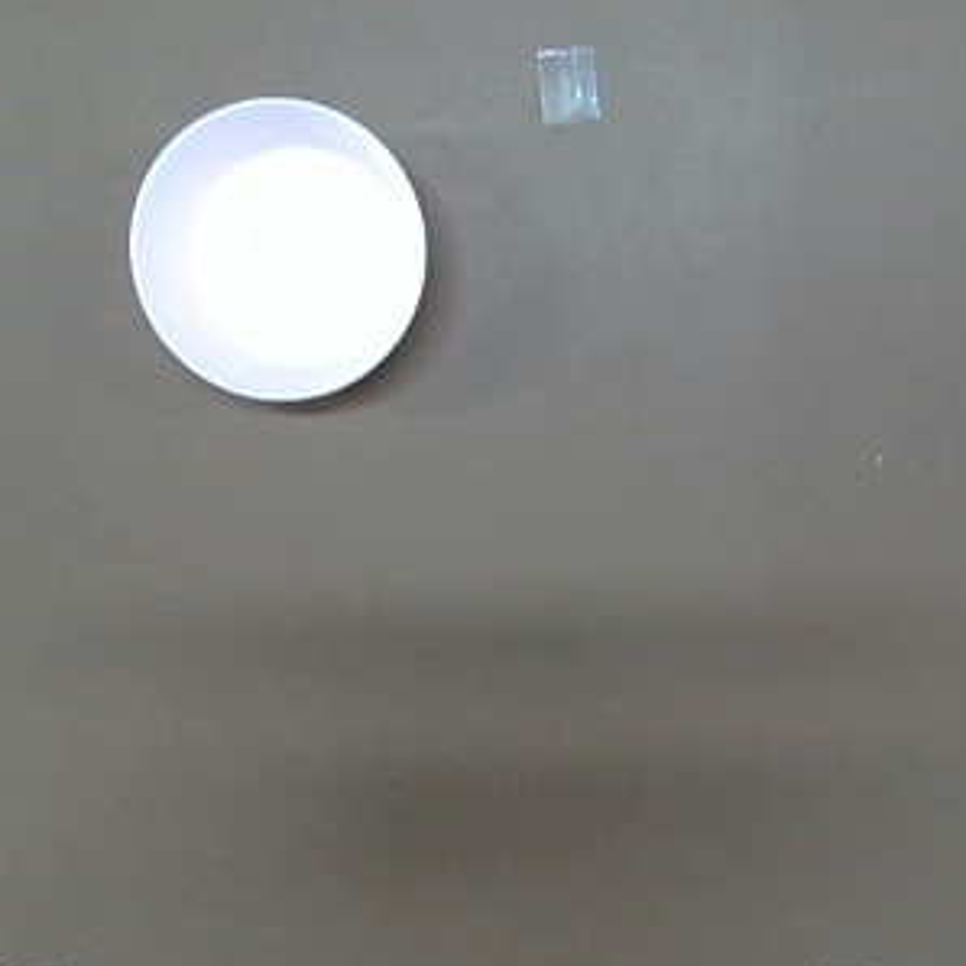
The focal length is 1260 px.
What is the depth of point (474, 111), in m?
0.524
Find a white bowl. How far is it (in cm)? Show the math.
Location: (277, 228)
Edges: (277, 98), (277, 400)
Size in the image = 400 - 98 = 302 px
Real size ≈ 12.4 cm
Distance from the camera = focal length × real size / size in the image = 1260 × 12.4 / 302 = 51.7 cm
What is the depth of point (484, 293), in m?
0.537
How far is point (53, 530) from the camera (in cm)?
56.1
